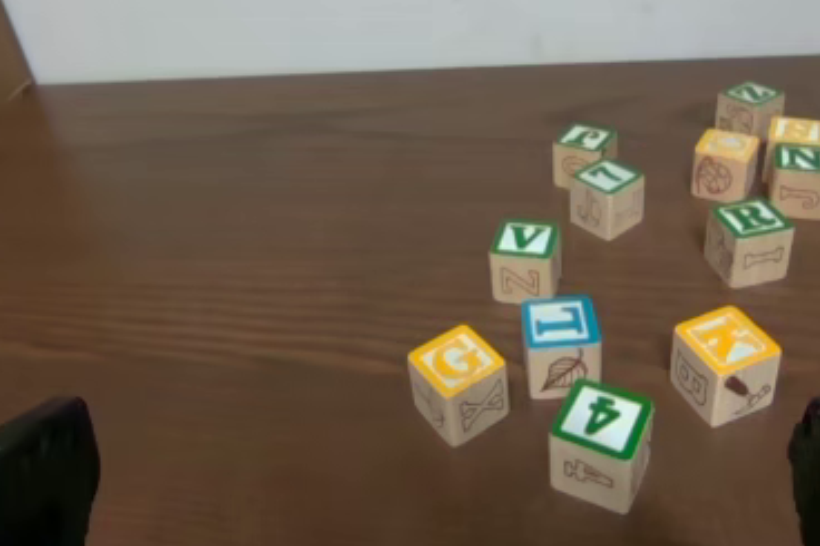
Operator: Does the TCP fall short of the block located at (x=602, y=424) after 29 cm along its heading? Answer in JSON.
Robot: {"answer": false}
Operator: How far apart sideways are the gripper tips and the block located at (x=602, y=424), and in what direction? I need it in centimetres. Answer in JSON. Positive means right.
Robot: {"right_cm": 5.9}
